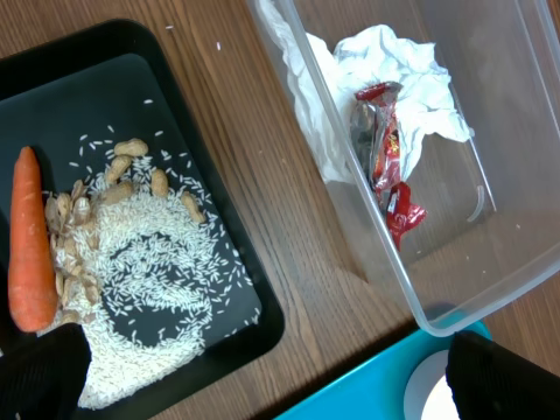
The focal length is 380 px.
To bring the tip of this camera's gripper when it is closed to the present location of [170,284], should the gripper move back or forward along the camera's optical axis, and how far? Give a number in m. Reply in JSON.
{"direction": "forward", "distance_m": 0.219}

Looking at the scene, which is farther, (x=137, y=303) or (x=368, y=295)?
(x=368, y=295)

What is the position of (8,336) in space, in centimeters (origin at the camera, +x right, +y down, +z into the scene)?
(-19.6, 9.1, 26.5)

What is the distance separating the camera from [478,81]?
0.36 m

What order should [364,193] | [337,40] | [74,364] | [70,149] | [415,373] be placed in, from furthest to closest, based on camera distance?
[415,373], [337,40], [70,149], [364,193], [74,364]

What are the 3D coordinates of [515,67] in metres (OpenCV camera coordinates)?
(0.196, -0.119, 0.319)

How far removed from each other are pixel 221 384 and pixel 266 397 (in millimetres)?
45

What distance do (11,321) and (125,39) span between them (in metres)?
0.23

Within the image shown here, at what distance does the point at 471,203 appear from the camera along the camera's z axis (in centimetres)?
39.2

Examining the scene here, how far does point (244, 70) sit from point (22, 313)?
0.835 ft

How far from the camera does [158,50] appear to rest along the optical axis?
280 millimetres

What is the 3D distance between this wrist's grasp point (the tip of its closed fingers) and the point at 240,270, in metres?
0.24

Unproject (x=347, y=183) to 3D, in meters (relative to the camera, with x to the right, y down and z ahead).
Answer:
(0.057, -0.022, 0.324)

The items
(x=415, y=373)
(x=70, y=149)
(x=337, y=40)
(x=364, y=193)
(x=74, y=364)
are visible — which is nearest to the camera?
(x=74, y=364)

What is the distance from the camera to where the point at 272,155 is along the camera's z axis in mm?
336

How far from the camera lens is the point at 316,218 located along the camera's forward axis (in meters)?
0.35

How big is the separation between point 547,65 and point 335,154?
175 mm

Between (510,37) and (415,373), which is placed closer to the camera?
(510,37)

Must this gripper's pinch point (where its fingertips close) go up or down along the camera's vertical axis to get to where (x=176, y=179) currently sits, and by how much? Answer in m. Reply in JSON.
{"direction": "up", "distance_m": 0.060}

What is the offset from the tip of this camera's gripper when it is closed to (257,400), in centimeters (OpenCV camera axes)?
(-1.8, 14.0, 24.8)

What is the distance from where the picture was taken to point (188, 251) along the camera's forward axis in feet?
1.04

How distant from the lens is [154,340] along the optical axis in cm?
31.3

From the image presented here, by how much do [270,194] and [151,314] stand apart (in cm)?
14.3

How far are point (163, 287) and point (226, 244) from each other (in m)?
0.06

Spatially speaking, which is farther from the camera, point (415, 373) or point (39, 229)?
point (415, 373)

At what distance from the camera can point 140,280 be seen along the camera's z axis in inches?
12.10

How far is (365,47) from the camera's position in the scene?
0.34 m
